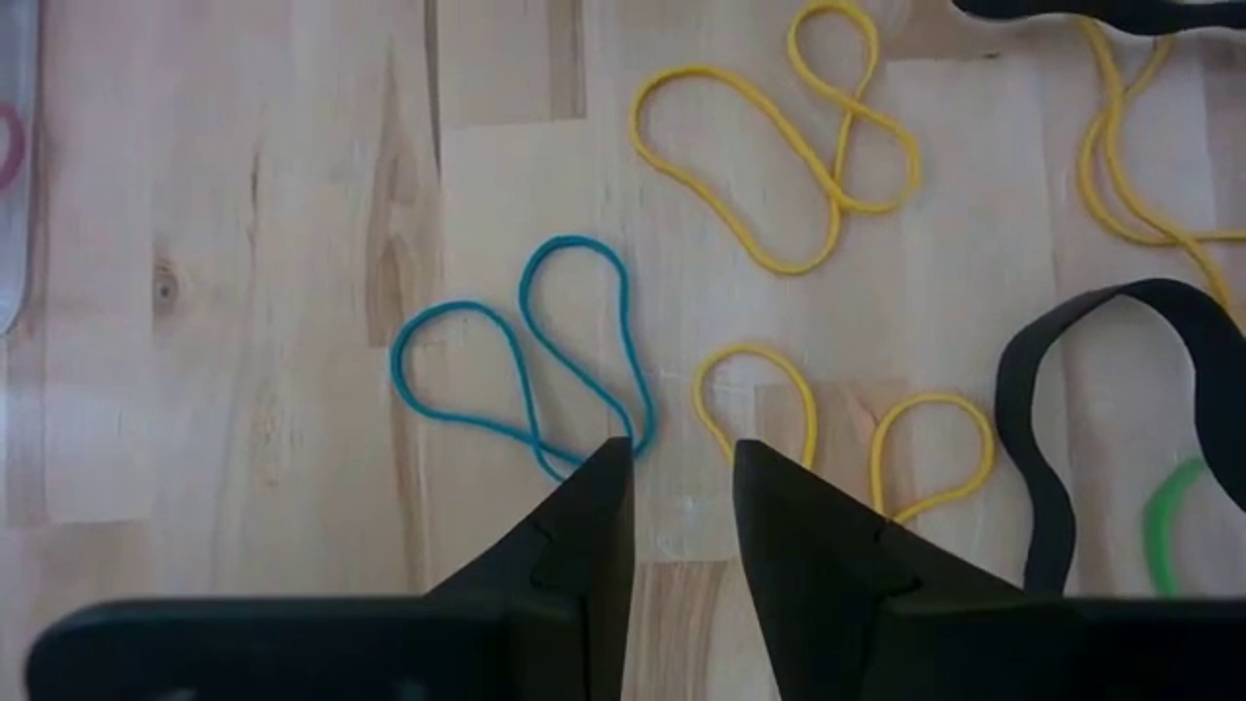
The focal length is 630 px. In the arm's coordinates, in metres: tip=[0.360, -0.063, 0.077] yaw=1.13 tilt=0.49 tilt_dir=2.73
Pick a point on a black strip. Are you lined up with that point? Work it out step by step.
Black strip: pixel (1204, 328)
Spot straight below the gripper: (669, 459)
Gap right in the picture ≈ 0.147 m
Gap up in the picture ≈ 0.035 m
Picture right, in the arm's axes = (cos(yaw), sin(yaw)) = (cos(1.13), sin(1.13)) = (0.427, 0.904)
Picture up, in the arm's axes = (-sin(yaw), cos(yaw)) = (-0.904, 0.427)
Move = gap right * picture right + gap up * picture up = 0.147 * (0.427, 0.904) + 0.035 * (-0.904, 0.427) = (0.031, 0.148) m
New position = tip + move = (0.360, -0.063) + (0.031, 0.148) = (0.391, 0.085) m
Length of the move = sqrt(0.031^2 + 0.148^2) = 0.151 m
Lined up (within 0.02 m)? 0.151 >= 0.02, so no
